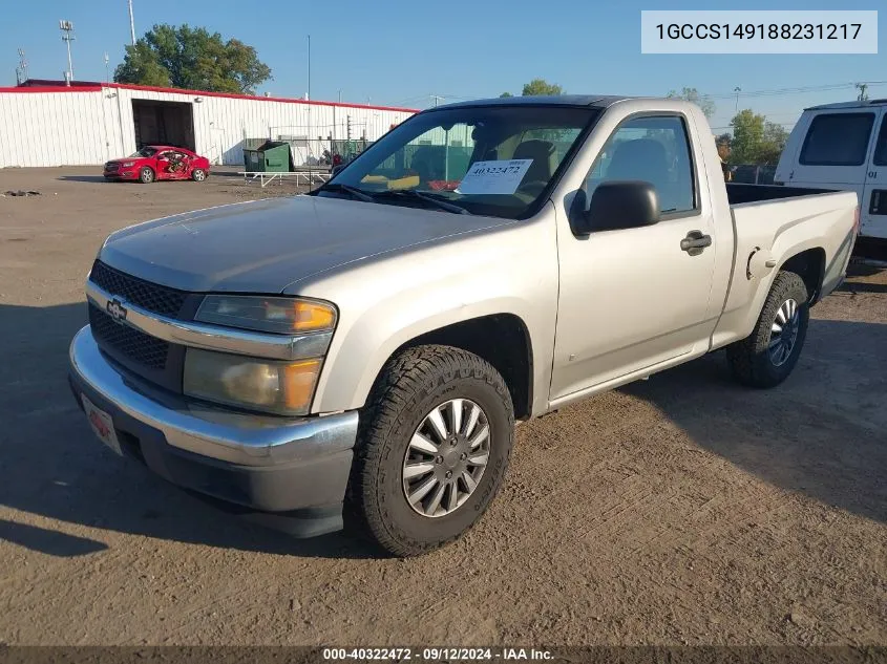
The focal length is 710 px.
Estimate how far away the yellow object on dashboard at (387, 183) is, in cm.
381.4
